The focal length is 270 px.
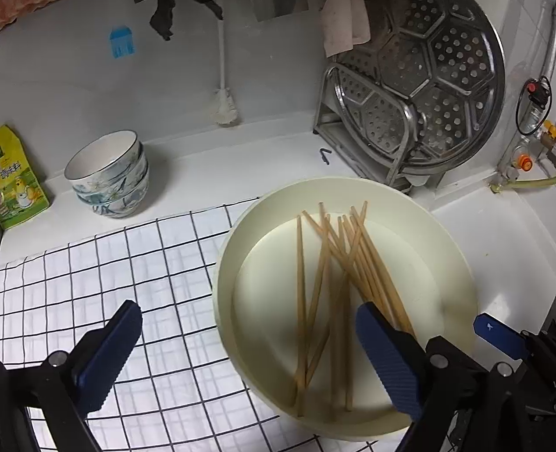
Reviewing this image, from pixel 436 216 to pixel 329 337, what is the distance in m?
0.312

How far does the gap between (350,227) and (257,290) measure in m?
0.150

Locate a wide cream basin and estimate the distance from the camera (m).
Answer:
(337, 191), 0.340 m

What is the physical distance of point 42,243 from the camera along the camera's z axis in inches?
12.25

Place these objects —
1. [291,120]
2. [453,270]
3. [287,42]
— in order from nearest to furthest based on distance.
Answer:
1. [453,270]
2. [287,42]
3. [291,120]

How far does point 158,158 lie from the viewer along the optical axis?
0.434 metres

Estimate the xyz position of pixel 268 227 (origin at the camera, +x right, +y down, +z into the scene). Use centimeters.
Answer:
(-1.2, 0.2, 32.6)

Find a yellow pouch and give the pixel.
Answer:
(8,179)

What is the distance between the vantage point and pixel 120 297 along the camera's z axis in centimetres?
28.1

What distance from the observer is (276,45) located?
1.238 feet

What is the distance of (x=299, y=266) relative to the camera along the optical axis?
308mm

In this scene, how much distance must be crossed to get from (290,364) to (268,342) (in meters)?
0.032

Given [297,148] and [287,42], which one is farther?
[297,148]

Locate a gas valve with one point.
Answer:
(525,162)

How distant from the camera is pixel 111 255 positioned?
306 mm

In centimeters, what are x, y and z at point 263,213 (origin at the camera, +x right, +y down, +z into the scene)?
(-1.7, -1.4, 30.4)

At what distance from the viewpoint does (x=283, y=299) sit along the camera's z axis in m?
0.284

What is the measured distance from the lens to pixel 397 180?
0.408 meters

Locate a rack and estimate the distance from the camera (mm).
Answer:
(416,79), 294 mm

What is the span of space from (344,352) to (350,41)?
394mm

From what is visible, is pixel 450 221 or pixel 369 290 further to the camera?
pixel 450 221
